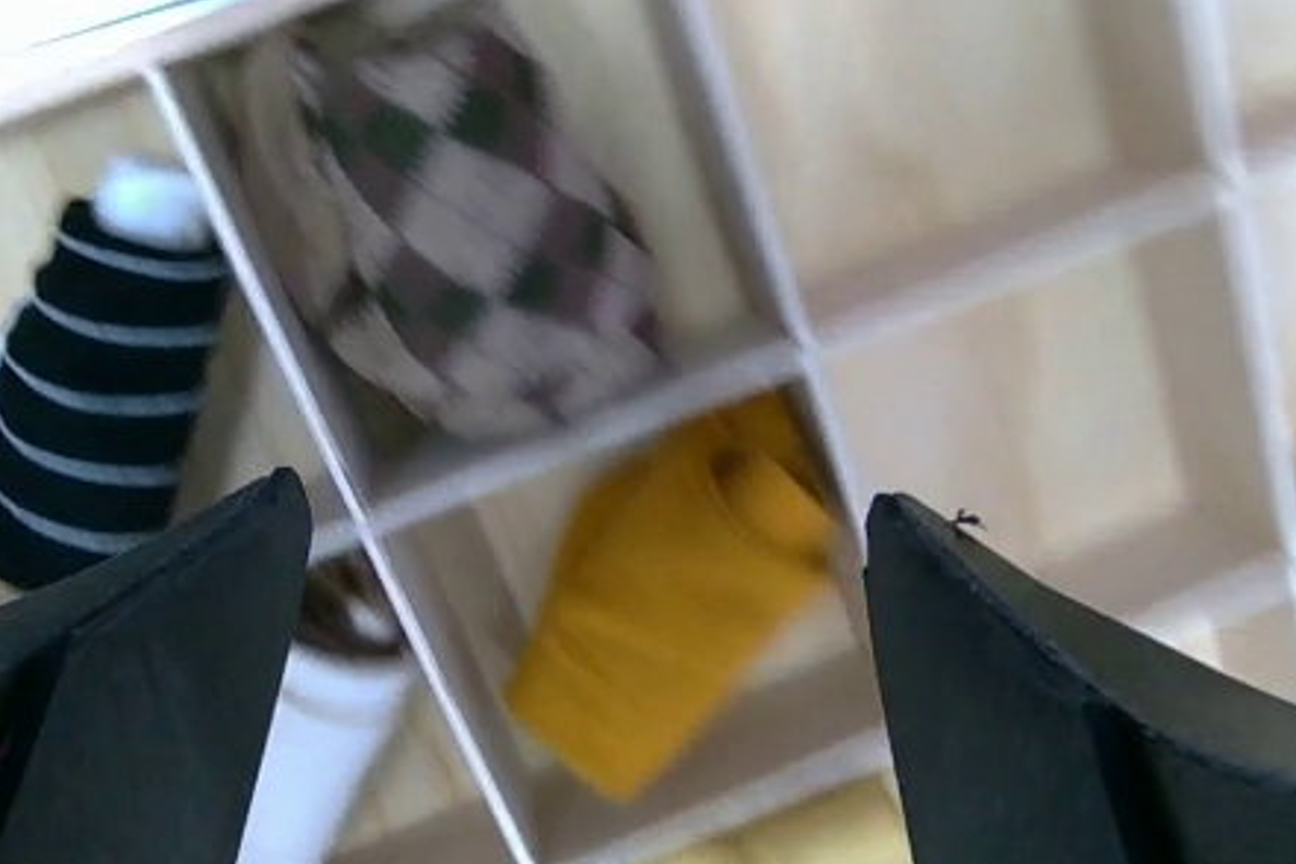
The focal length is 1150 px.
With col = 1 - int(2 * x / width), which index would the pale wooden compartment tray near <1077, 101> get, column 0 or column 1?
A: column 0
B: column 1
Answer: A
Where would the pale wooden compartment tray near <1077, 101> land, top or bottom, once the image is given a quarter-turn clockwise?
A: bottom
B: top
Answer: A
